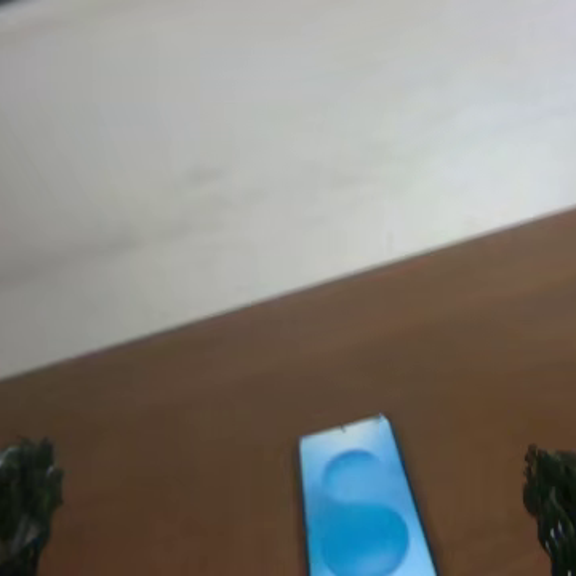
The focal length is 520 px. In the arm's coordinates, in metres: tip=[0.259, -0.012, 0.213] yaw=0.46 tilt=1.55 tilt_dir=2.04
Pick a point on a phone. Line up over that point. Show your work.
Phone: pixel (364, 530)
Where the gripper would land: below the picture
Offset right in the picture: about -0.023 m
Offset up in the picture: about 0.154 m
Picture right, in the arm's axes = (cos(yaw), sin(yaw)) = (cos(0.46), sin(0.46)) = (0.896, 0.444)
Picture up, in the arm's axes = (-sin(yaw), cos(yaw)) = (-0.444, 0.896)
Move = offset right * picture right + offset up * picture up = -0.023 * (0.896, 0.444) + 0.154 * (-0.444, 0.896) = (-0.089, 0.128) m
New position = tip + move = (0.259, -0.012) + (-0.089, 0.128) = (0.170, 0.116) m
Distance to move = sqrt((-0.089)^2 + 0.128^2) = 0.156 m
Lined up before moving (within 0.02 m)? 0.156 >= 0.02, so no
